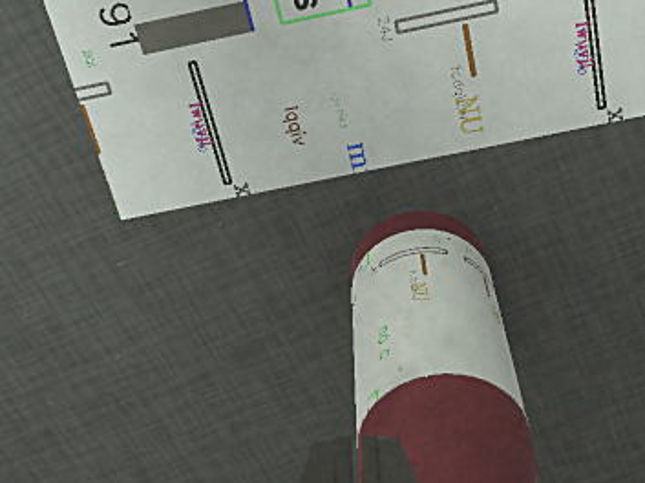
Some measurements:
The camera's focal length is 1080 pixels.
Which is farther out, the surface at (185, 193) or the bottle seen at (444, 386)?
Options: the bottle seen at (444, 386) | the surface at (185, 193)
the surface at (185, 193)
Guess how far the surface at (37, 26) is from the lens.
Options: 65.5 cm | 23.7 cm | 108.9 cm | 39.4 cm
39.4 cm
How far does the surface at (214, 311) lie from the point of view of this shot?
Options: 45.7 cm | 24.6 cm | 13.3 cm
45.7 cm
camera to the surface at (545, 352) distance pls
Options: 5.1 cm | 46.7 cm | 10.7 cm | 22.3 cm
46.7 cm
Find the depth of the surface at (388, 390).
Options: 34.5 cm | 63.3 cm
34.5 cm
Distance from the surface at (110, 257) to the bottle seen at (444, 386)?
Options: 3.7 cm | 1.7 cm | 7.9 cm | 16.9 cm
16.9 cm
